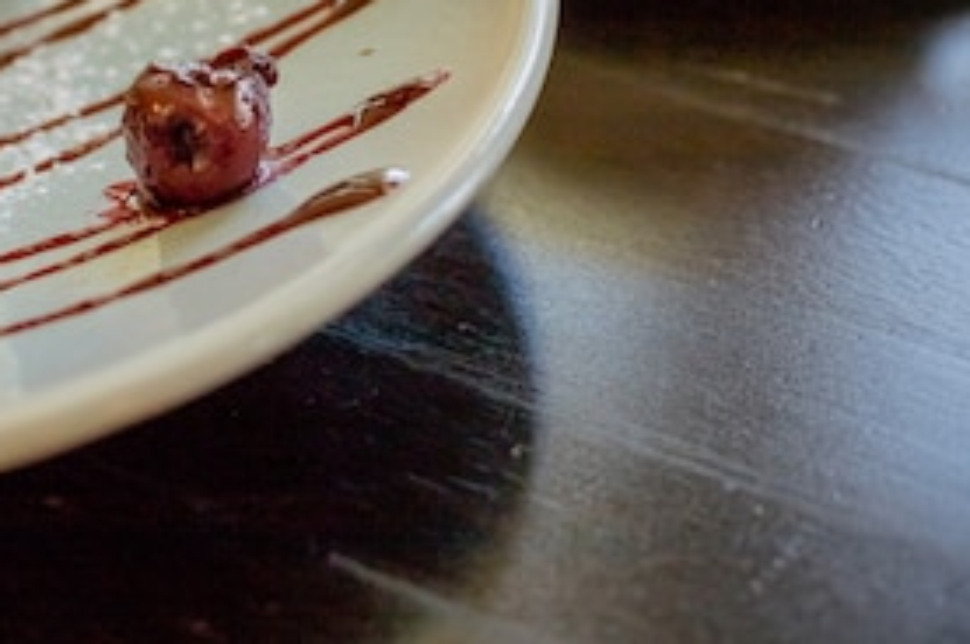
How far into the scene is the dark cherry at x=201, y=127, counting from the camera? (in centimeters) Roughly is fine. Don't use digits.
Fifty-eight centimetres
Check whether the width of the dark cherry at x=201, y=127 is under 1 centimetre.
No
